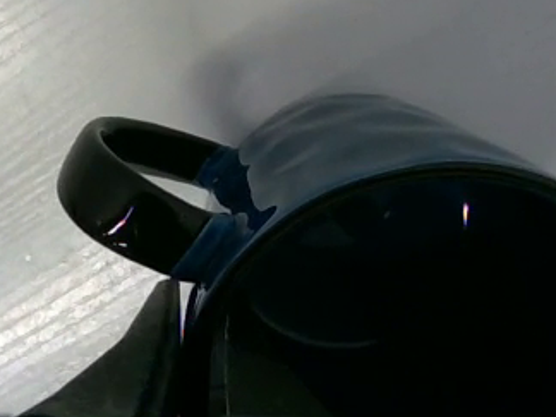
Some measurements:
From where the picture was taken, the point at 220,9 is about 179 mm away.
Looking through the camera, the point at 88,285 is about 202 mm away.
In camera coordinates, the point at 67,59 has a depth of 179 mm.
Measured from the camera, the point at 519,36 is 189 mm away.
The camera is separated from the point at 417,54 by 188 mm.
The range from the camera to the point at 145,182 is 121 mm.
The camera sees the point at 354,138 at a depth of 133 mm.
